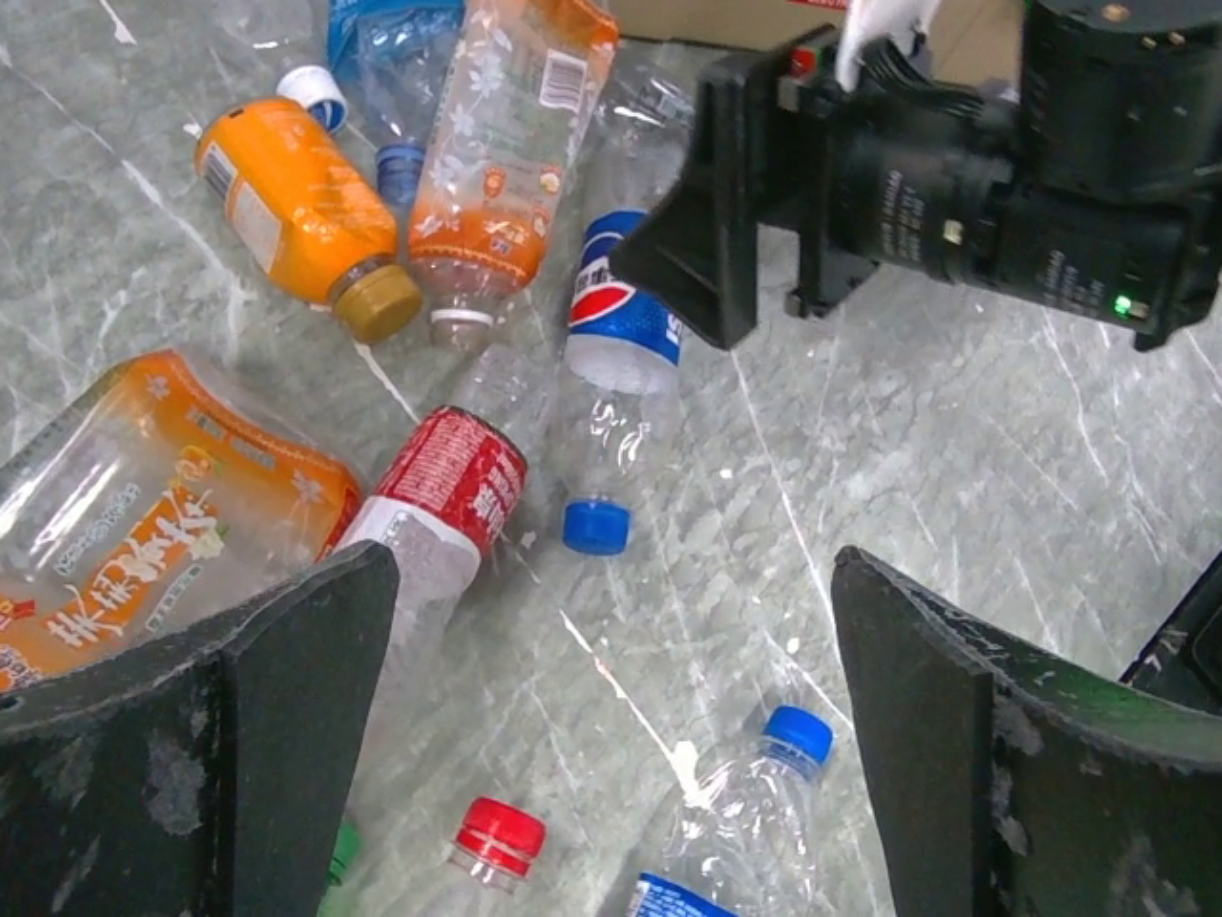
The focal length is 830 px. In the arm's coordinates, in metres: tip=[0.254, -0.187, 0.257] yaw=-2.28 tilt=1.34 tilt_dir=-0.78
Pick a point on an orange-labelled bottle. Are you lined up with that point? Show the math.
Orange-labelled bottle: at (306, 214)
Going straight down, the gripper lands at: (489, 729)
Gap right in the image ≈ -0.106 m
Gap up in the image ≈ 0.213 m
Image right, in the arm's axes = (cos(yaw), sin(yaw)) = (cos(-2.28), sin(-2.28)) = (-0.651, -0.759)
Image up, in the arm's axes = (-sin(yaw), cos(yaw)) = (0.759, -0.651)
Move = gap right · image right + gap up · image up = -0.106 · (-0.651, -0.759) + 0.213 · (0.759, -0.651) = (0.231, -0.058) m
Goal = tip + move = (0.254, -0.187) + (0.231, -0.058) = (0.485, -0.245) m
Length of the move = √(0.231² + (-0.058)²) = 0.238 m
Lined up (within 0.02 m)? 0.238 ≥ 0.02, so no
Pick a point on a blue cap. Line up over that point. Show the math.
Blue cap: at (594, 520)
Going straight down, the gripper lands at: (489, 729)
Gap right in the image ≈ 0.037 m
Gap up in the image ≈ 0.088 m
Image right, in the arm's axes = (cos(yaw), sin(yaw)) = (cos(-2.28), sin(-2.28)) = (-0.651, -0.759)
Image up, in the arm's axes = (-sin(yaw), cos(yaw)) = (0.759, -0.651)
Move = gap right · image right + gap up · image up = 0.037 · (-0.651, -0.759) + 0.088 · (0.759, -0.651) = (0.043, -0.085) m
Goal = tip + move = (0.254, -0.187) + (0.043, -0.085) = (0.297, -0.272) m
Length of the move = √(0.043² + (-0.085)²) = 0.095 m
Lined up before the move (within 0.02 m)? 0.095 ≥ 0.02, so no
